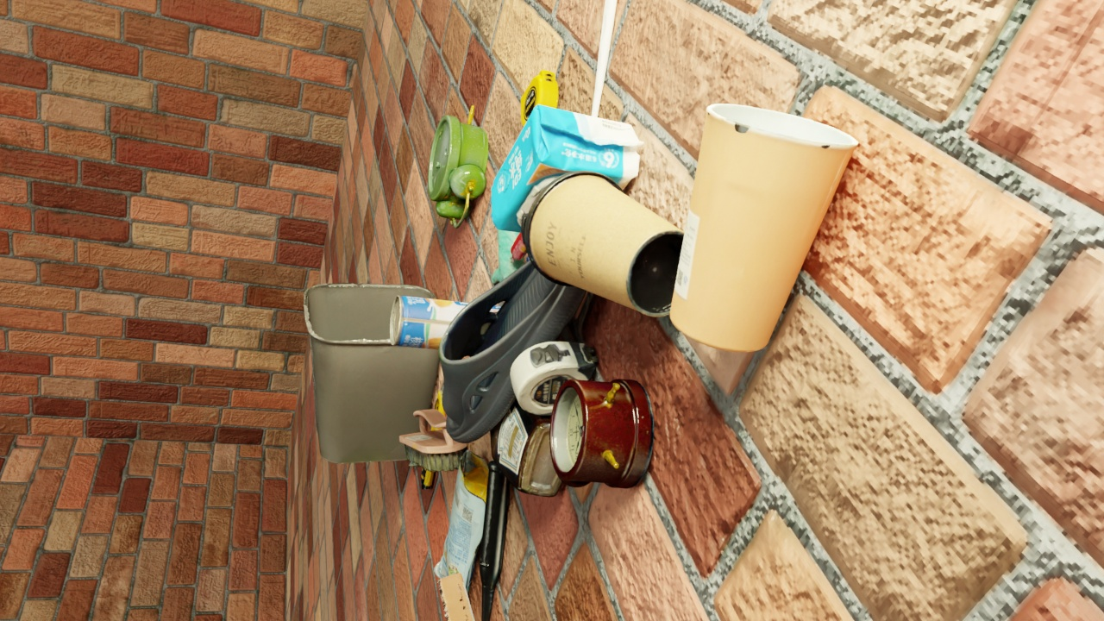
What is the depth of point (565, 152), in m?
0.640
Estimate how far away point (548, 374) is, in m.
0.661
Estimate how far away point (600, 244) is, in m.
0.532
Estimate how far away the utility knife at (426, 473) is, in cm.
112.0
